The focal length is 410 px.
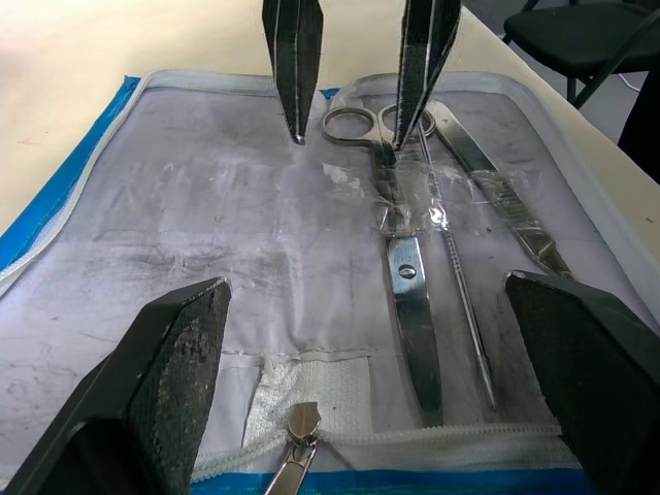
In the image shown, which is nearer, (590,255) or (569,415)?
(569,415)

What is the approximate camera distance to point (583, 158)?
0.144 meters

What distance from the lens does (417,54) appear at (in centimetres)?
11.3

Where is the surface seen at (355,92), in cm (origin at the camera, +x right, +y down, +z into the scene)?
(1.1, -7.1, 18.7)

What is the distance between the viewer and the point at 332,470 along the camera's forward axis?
8.2 cm

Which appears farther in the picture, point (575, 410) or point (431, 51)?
point (431, 51)

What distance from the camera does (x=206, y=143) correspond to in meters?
0.164

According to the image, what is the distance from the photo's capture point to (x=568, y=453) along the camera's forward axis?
0.259ft

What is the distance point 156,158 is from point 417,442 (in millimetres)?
137

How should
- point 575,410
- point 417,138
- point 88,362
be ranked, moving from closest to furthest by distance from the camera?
point 575,410, point 88,362, point 417,138

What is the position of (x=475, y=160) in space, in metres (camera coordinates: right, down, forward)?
(0.051, -0.031, 0.144)

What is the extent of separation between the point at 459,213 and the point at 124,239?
10.5cm

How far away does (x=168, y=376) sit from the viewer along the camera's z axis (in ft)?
0.212

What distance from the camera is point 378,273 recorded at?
114 millimetres

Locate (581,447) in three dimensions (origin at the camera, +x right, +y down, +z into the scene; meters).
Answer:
(0.042, 0.034, 0.069)

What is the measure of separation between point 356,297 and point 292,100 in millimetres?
62

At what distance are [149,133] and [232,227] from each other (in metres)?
0.075

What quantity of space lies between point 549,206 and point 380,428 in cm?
8.7

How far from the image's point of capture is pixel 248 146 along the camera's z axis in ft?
0.530

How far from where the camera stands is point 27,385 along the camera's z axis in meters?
0.098

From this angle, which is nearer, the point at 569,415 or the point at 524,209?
the point at 569,415

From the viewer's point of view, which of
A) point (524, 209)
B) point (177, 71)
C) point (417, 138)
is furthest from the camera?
point (177, 71)

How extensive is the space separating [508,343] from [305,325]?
4.9cm
